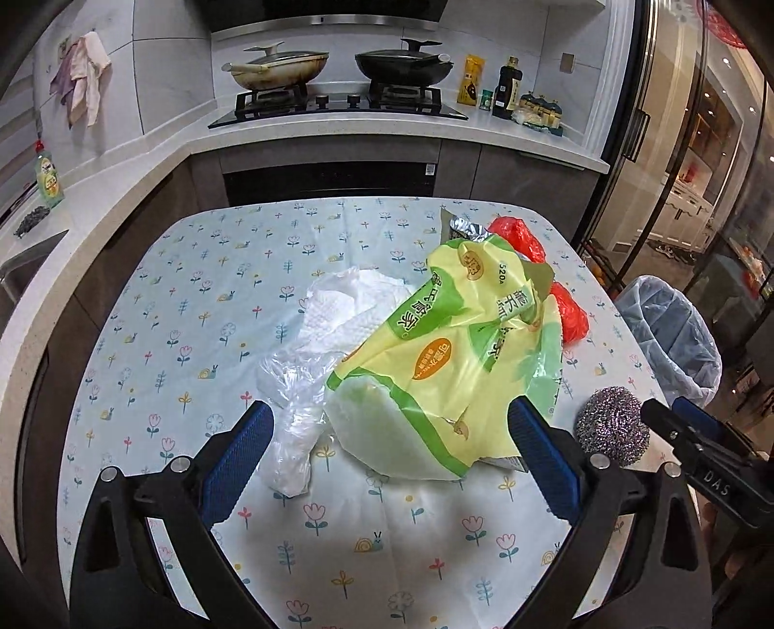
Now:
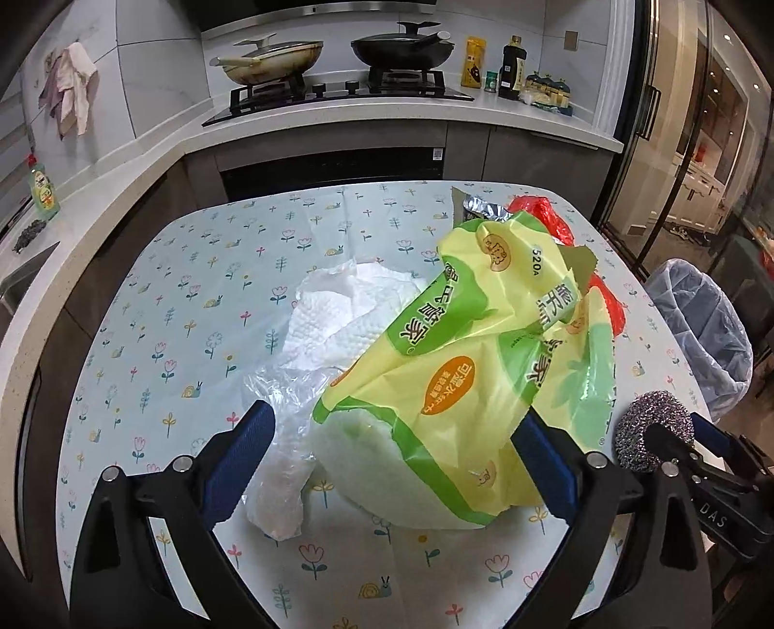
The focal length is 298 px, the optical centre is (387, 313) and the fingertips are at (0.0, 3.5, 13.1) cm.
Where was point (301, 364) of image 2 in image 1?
[314, 347]
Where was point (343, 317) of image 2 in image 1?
[348, 312]
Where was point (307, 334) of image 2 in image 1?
[319, 324]
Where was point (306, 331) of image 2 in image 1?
[318, 322]
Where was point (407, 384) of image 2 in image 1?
[402, 358]
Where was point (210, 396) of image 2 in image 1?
[225, 377]
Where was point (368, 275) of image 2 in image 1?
[369, 279]
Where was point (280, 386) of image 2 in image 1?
[295, 366]
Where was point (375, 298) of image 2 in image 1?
[374, 298]
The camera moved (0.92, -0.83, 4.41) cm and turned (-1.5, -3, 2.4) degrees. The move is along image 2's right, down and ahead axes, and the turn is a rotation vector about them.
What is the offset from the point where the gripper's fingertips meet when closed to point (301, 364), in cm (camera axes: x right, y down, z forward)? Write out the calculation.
Match in image 1: (314, 347)
Lens distortion: small
Without the rotation = (314, 347) rotated by (1.5, 3, -2.4) degrees = (332, 341)
Parallax in x = 332 - 301 = 31 px
Pixels from centre = 332 - 387 = -55 px
Depth = (focal length · move right - pixels from centre · move ahead) / parallax = (298 · 0.92 - (-55) · 4.41) / 31 = (274.16 - (-242.55)) / 31 = 516.71 / 31 = 16.7 cm
Right of the camera ≈ -5.0 cm
Down from the camera ≈ 2.9 cm
Offset = (right, down, depth) - fingertips = (-5.0, 2.9, 16.7) - (0.0, 3.5, 13.1) = (-5.0, -0.6, 3.6) cm
Between the fingers? no
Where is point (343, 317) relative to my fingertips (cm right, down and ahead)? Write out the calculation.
Match in image 1: (348, 312)
Lens distortion: small
Without the rotation = (348, 312) rotated by (1.5, 3, -2.4) degrees = (364, 306)
Parallax in x = 364 - 343 = 21 px
Pixels from centre = 364 - 387 = -23 px
Depth = (focal length · move right - pixels from centre · move ahead) / parallax = (298 · 0.92 - (-23) · 4.41) / 21 = (274.16 - (-101.43)) / 21 = 375.59 / 21 = 17.9 cm
Right of the camera = (x - centre x) · depth / focal length = (343 - 387) · 17.9 / 298 = -2.6 cm
Down from the camera = (y - centre y) · depth / focal length = (317 - 313) · 17.9 / 298 = 0.2 cm
Offset = (right, down, depth) - fingertips = (-2.6, 0.2, 17.9) - (0.0, 3.5, 13.1) = (-2.6, -3.3, 4.8) cm
Between the fingers? no
